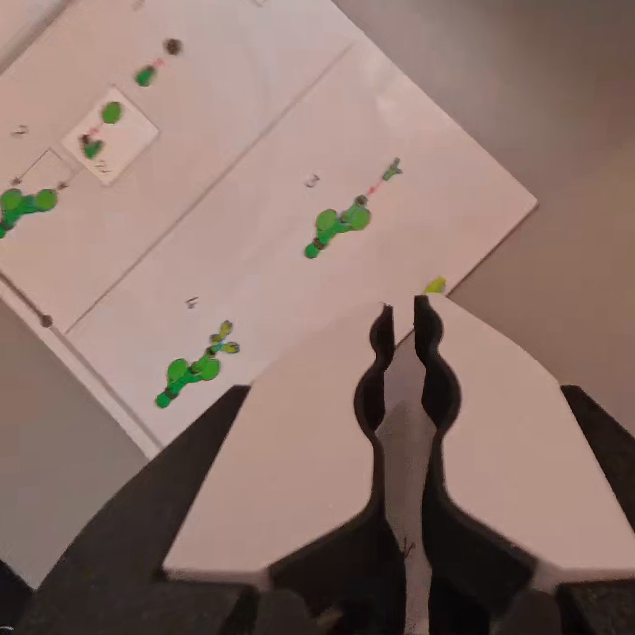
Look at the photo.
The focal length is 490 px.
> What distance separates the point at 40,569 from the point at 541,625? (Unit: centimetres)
~21.9 centimetres
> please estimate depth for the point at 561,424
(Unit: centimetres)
Maybe 7.7 centimetres.
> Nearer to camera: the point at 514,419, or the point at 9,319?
The point at 514,419 is nearer.
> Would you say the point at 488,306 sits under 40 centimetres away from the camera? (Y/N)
Y.
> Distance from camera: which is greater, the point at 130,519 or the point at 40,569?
The point at 40,569 is further.
